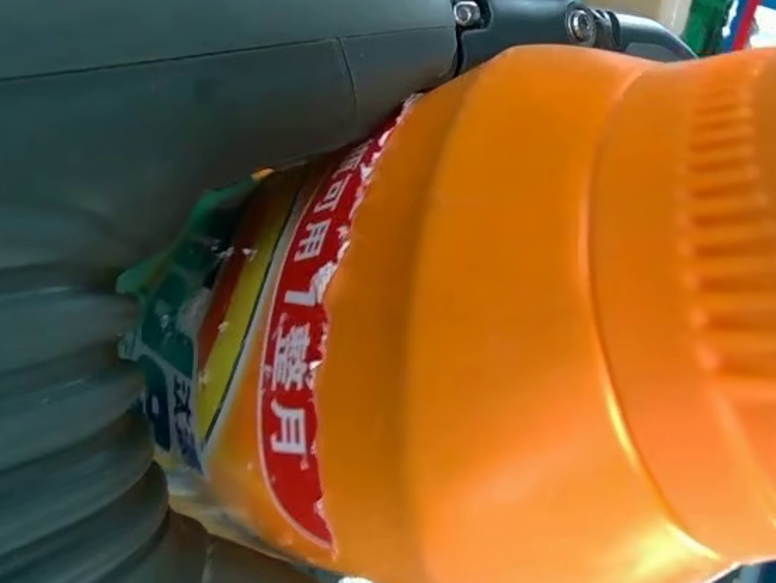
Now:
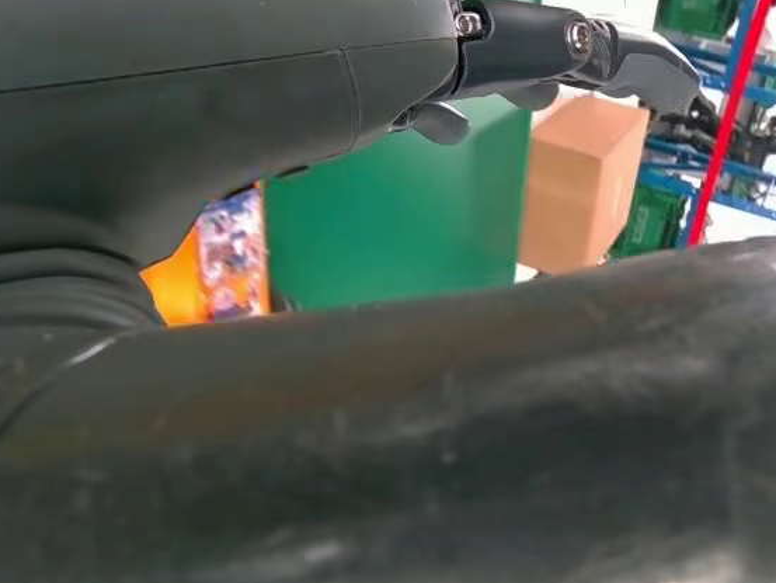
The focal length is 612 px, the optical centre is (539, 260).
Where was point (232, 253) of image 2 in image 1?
hidden
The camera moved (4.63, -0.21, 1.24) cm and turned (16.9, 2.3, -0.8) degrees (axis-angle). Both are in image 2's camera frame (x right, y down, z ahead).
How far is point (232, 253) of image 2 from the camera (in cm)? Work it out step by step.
Same point in image 1: hidden, so can't triangulate
Depth by eye ≈ 35.5 cm
